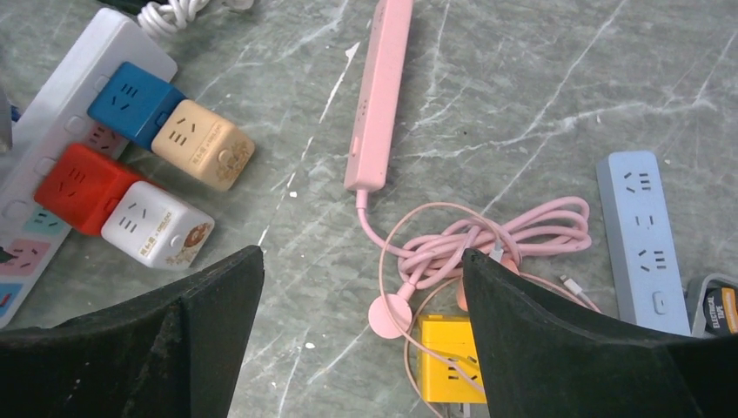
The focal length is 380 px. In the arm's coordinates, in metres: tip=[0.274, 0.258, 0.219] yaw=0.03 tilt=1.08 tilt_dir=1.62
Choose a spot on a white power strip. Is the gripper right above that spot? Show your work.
White power strip: pixel (55, 125)
Where the gripper would land: (380, 272)
Error right in the image ≈ -0.267 m
Error up in the image ≈ 0.118 m
Image right, in the arm's axes = (cos(yaw), sin(yaw)) = (cos(0.03), sin(0.03)) = (1.000, 0.030)
Image up, in the arm's axes = (-sin(yaw), cos(yaw)) = (-0.030, 1.000)
Move = error right * image right + error up * image up = -0.267 * (1.000, 0.030) + 0.118 * (-0.030, 1.000) = (-0.271, 0.110) m
Goal = tip + move = (0.274, 0.258) + (-0.271, 0.110) = (0.003, 0.368) m
Distance to move = sqrt((-0.271)^2 + 0.110^2) = 0.292 m
Lined up (within 0.02 m)? 0.292 >= 0.02, so no
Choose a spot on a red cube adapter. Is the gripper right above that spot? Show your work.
Red cube adapter: pixel (88, 182)
Where the gripper would land: (380, 272)
Error right in the image ≈ -0.241 m
Error up in the image ≈ 0.073 m
Image right, in the arm's axes = (cos(yaw), sin(yaw)) = (cos(0.03), sin(0.03)) = (1.000, 0.030)
Image up, in the arm's axes = (-sin(yaw), cos(yaw)) = (-0.030, 1.000)
Move = error right * image right + error up * image up = -0.241 * (1.000, 0.030) + 0.073 * (-0.030, 1.000) = (-0.243, 0.066) m
Goal = tip + move = (0.274, 0.258) + (-0.243, 0.066) = (0.031, 0.324) m
Distance to move = sqrt((-0.243)^2 + 0.066^2) = 0.252 m
Lined up (within 0.02 m)? 0.252 >= 0.02, so no
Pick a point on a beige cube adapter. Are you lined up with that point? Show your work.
Beige cube adapter: pixel (201, 143)
Where the gripper would land: (380, 272)
Error right in the image ≈ -0.150 m
Error up in the image ≈ 0.108 m
Image right, in the arm's axes = (cos(yaw), sin(yaw)) = (cos(0.03), sin(0.03)) = (1.000, 0.030)
Image up, in the arm's axes = (-sin(yaw), cos(yaw)) = (-0.030, 1.000)
Move = error right * image right + error up * image up = -0.150 * (1.000, 0.030) + 0.108 * (-0.030, 1.000) = (-0.153, 0.103) m
Goal = tip + move = (0.274, 0.258) + (-0.153, 0.103) = (0.121, 0.361) m
Distance to move = sqrt((-0.153)^2 + 0.103^2) = 0.184 m
Lined up (within 0.02 m)? 0.184 >= 0.02, so no
